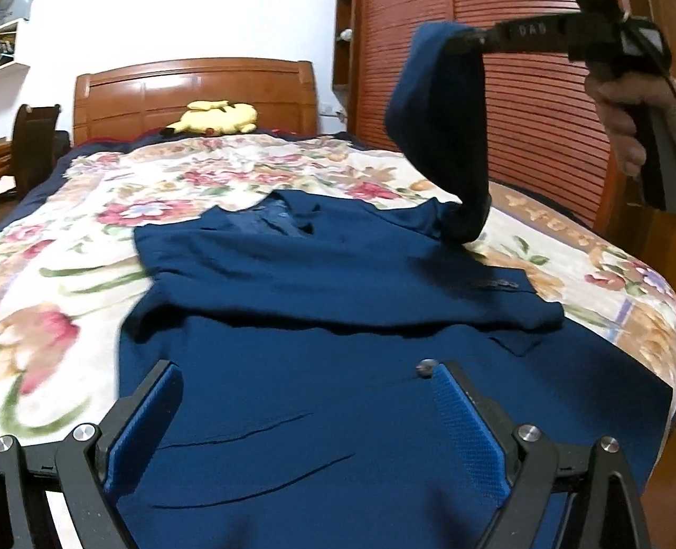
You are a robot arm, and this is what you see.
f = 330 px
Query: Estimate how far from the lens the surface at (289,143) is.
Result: around 142.0 centimeters
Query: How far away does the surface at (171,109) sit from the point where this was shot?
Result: around 138.4 centimeters
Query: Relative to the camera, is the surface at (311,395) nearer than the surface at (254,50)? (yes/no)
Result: yes
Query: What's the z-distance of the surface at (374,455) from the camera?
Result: around 17.4 centimeters
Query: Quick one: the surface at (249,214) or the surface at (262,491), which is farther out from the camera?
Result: the surface at (249,214)
